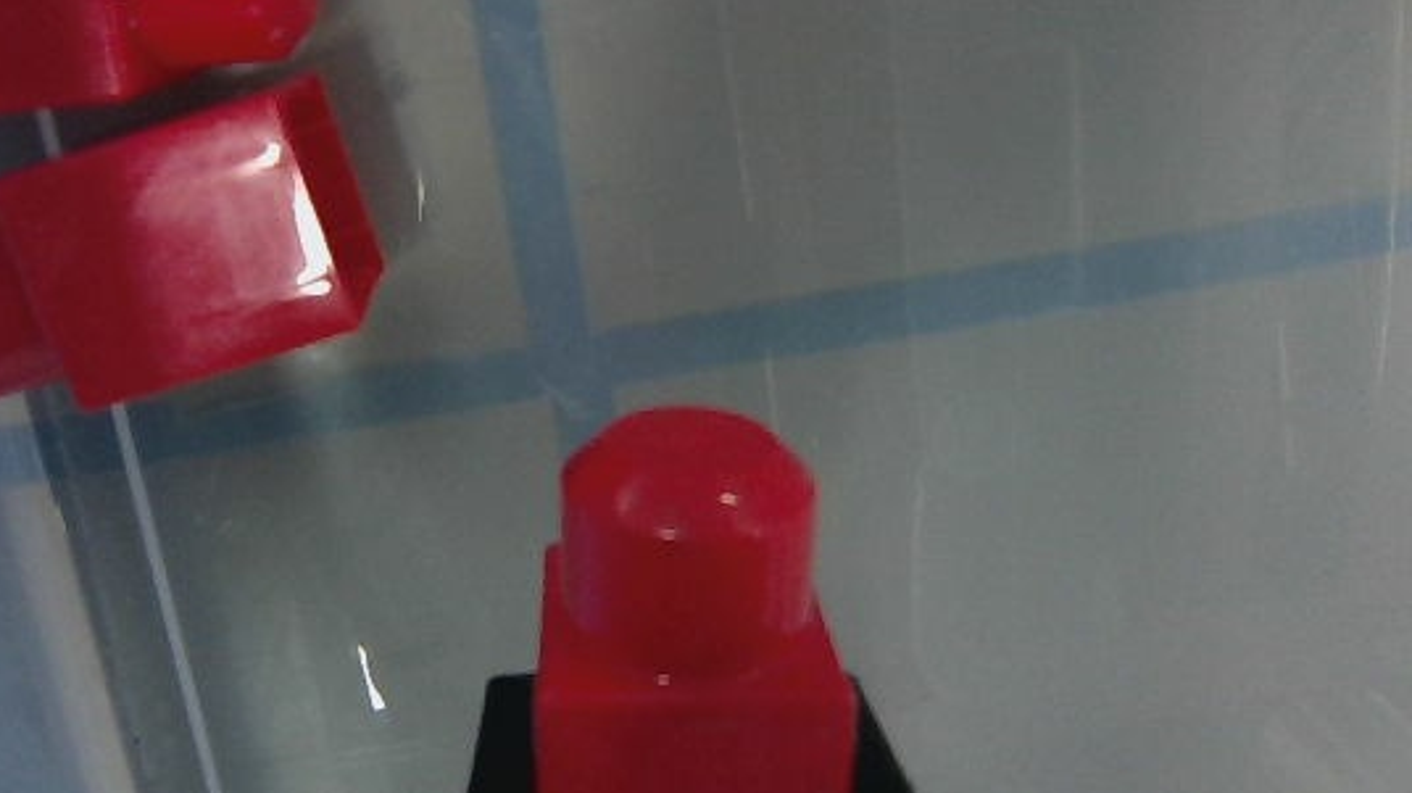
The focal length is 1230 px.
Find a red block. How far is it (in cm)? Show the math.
Location: (185, 251)
Opposite edges: (96, 149), (174, 386)
Apparent size = √((174 - 96)² + (386 - 149)²) = 250 px
Actual size ≈ 3.5 cm
Depth = focal length · actual size / apparent size = 1230 · 3.5 / 250 = 17.2 cm
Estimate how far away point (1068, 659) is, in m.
0.25
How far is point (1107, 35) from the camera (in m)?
0.21
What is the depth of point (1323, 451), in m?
0.24
